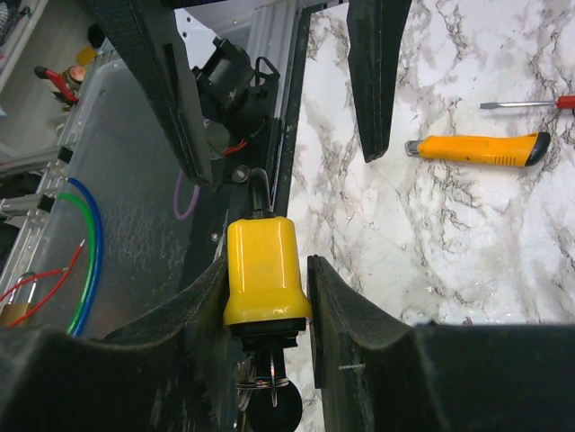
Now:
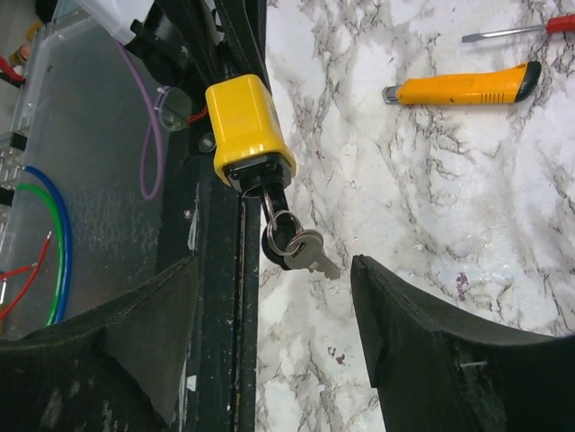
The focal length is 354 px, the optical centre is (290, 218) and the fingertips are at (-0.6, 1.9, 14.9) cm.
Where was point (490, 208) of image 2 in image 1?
[497, 259]
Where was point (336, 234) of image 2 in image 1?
[352, 270]
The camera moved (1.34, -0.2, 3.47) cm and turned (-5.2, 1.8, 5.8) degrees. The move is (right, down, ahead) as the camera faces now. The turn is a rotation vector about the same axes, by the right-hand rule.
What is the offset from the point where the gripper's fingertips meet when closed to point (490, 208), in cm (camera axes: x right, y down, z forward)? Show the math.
In image 1: (497, 259)
Lens distortion: small
Corrected for the turn = (497, 259) rotated by (5.2, -1.8, -5.8) degrees = (483, 206)
Disparity in x = 483 - 490 = -7 px, too small to triangulate
Depth ≈ 32.0 cm
Right of the camera ≈ 18.3 cm
Down from the camera ≈ -0.9 cm
From the fingertips = (right, down, depth) - fingertips = (18.3, -0.9, 32.0) - (-0.6, 1.9, 14.9) = (18.9, -2.8, 17.1) cm
Between the fingers? no
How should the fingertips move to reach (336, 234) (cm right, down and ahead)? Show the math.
In image 1: (352, 270)
Lens distortion: small
Corrected for the turn = (352, 270) rotated by (5.2, -1.8, -5.8) degrees = (343, 232)
Disparity in x = 343 - 336 = 7 px, too small to triangulate
Depth ≈ 37.5 cm
Right of the camera = (x - centre x) · depth / focal length = (336 - 290) · 37.5 / 354 = 4.9 cm
Down from the camera = (y - centre y) · depth / focal length = (234 - 218) · 37.5 / 354 = 1.7 cm
From the fingertips = (right, down, depth) - fingertips = (4.9, 1.7, 37.5) - (-0.6, 1.9, 14.9) = (5.5, -0.2, 22.6) cm
Between the fingers? no
